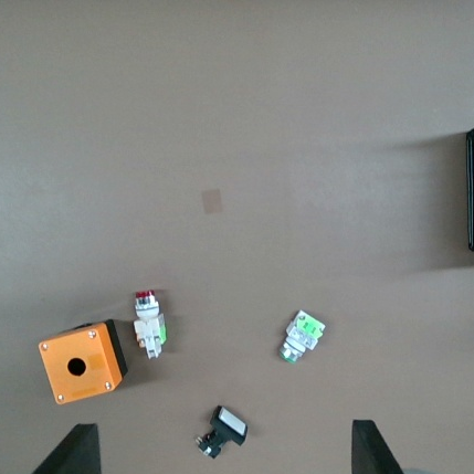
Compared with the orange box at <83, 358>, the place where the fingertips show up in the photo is lower.
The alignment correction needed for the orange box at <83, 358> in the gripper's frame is 19.2 centimetres to the left and 7.1 centimetres down.
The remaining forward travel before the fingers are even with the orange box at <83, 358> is 33.0 centimetres.
